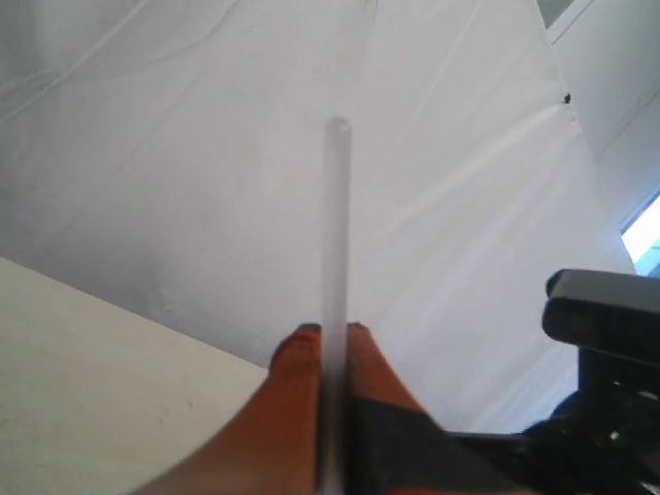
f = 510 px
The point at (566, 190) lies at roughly four feet from the camera.
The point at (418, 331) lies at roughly four feet from the camera.
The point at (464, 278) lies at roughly four feet from the camera.
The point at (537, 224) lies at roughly four feet from the camera.
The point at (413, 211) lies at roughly three feet from the camera.
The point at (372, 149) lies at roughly three feet from the camera.
